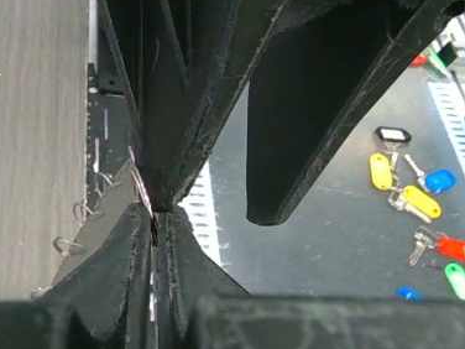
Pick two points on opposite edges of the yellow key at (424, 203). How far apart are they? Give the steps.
Physical size ≈ 5.0 cm
Endpoints: (403, 188), (440, 214)
Size in the image = sqrt((440 - 403)^2 + (214 - 188)^2) = 45 px
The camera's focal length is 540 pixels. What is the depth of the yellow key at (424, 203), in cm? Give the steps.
Distance = focal length * physical size / size in the image = 540 * 5.0 / 45 = 60.0 cm
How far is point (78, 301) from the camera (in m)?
0.08
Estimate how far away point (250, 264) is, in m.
0.52
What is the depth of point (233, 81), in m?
0.12
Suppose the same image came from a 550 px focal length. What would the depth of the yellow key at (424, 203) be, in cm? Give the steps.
Distance = focal length * physical size / size in the image = 550 * 5.0 / 45 = 61.1 cm
